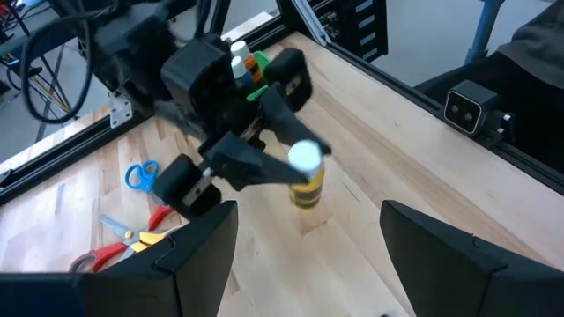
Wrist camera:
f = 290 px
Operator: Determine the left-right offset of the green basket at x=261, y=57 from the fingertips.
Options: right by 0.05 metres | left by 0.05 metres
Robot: left by 0.05 metres
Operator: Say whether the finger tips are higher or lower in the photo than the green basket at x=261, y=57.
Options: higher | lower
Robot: lower
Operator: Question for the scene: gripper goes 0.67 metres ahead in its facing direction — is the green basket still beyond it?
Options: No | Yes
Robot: No
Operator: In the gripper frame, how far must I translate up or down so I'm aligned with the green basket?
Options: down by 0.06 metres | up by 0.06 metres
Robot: up by 0.06 metres
